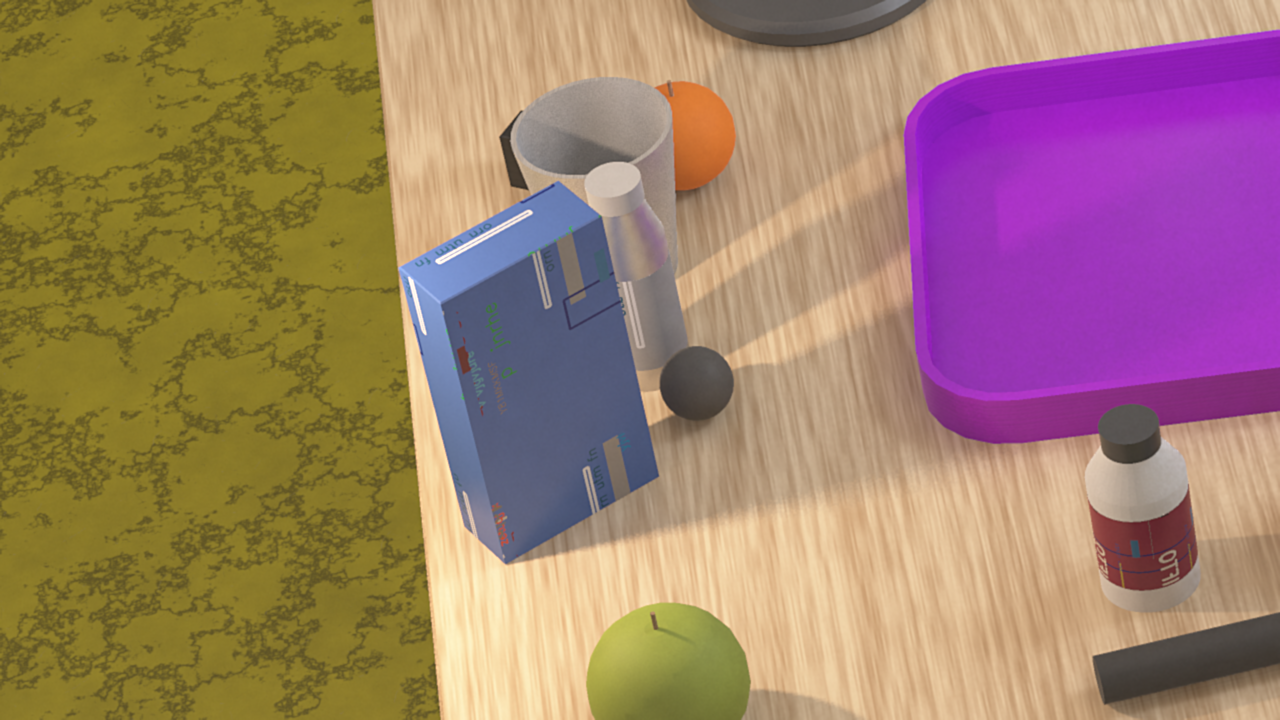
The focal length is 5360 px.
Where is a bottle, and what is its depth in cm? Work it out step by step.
Pixel: (1141, 513)
Edge pixels: (1090, 515), (1190, 501)
Size in the image = √((1190 − 1090)² + (515 − 501)²) = 101 px
Actual size ≈ 5.0 cm
Distance from the camera = focal length × actual size ÷ size in the image = 5360 × 5.0 ÷ 101 = 265.3 cm
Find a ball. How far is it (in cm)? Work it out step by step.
Pixel: (696, 383)
Edge pixels: (670, 409), (722, 357)
Size in the image = √((722 − 670)² + (409 − 357)²) = 74 px
Actual size ≈ 3.9 cm
Distance from the camera = focal length × actual size ÷ size in the image = 5360 × 3.9 ÷ 74 = 282.5 cm
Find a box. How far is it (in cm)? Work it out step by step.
Pixel: (530, 371)
Edge pixels: (432, 398), (630, 347)
Size in the image = √((630 − 432)² + (398 − 347)²) = 204 px
Actual size ≈ 10.6 cm
Distance from the camera = focal length × actual size ÷ size in the image = 5360 × 10.6 ÷ 204 = 278.5 cm
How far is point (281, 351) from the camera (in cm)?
413.4
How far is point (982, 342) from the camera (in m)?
2.864
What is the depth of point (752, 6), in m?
3.106
